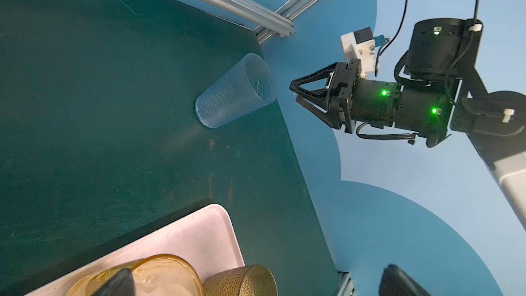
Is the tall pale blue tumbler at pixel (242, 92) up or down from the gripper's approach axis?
It's down in the gripper's frame.
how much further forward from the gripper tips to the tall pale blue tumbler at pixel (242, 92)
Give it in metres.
0.306 m.
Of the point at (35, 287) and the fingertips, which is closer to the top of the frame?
The fingertips are closer to the top edge than the point at (35, 287).
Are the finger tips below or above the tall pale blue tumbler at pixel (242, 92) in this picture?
The finger tips appear below the tall pale blue tumbler at pixel (242, 92) in the picture.
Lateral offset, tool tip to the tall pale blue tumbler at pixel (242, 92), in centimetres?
My estimate is 2.6 cm to the left.
